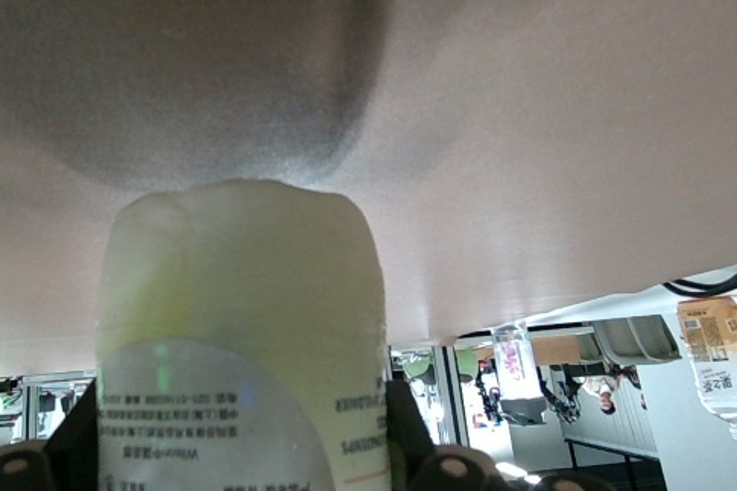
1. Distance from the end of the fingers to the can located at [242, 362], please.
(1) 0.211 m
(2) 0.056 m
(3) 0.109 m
2
